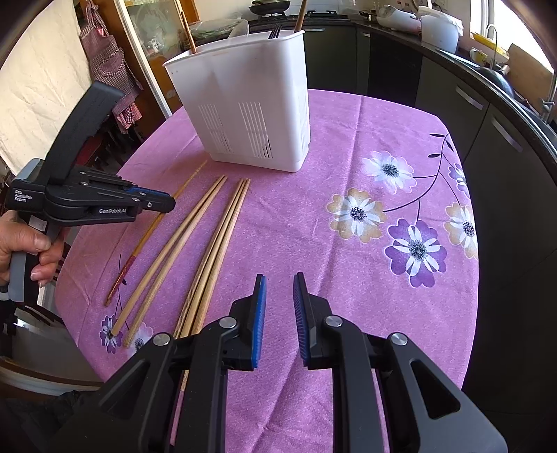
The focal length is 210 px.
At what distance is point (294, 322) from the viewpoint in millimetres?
166

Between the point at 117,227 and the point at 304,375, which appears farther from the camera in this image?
the point at 117,227

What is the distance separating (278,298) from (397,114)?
0.35 metres

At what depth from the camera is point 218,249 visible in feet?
0.69

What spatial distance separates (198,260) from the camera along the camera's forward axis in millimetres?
210

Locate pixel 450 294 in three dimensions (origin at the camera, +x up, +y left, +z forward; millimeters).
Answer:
(-62, -166, 147)

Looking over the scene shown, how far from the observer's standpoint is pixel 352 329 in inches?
2.89

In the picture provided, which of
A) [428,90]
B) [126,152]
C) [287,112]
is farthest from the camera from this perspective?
[126,152]

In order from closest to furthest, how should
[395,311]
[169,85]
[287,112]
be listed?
[395,311] < [287,112] < [169,85]

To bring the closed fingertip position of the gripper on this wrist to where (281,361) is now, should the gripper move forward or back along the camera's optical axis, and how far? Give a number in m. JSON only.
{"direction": "forward", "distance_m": 0.021}

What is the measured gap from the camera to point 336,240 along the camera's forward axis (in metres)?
0.20

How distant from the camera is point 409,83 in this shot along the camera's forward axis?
662 millimetres

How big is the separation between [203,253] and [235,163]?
0.13 meters

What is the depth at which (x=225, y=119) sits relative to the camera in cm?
20.5

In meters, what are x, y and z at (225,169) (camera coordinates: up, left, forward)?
(0.080, 0.069, 0.273)

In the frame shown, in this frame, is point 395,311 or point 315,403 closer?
point 315,403

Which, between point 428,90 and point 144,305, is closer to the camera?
point 144,305

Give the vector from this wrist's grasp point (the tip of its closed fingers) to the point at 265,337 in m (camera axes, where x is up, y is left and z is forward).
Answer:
(-0.052, 0.010, 0.033)

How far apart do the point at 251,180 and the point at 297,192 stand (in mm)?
59

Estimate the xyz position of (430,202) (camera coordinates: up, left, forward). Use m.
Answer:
(0.032, -0.177, 0.200)

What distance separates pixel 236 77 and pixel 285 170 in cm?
12.5

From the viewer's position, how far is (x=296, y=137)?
0.20 meters

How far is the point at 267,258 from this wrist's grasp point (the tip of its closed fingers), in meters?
0.07

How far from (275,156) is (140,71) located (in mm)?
1234

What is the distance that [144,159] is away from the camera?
337 millimetres

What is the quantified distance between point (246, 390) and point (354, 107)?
419 mm

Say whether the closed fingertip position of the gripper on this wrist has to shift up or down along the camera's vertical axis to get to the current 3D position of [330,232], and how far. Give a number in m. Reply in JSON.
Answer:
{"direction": "up", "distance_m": 0.034}
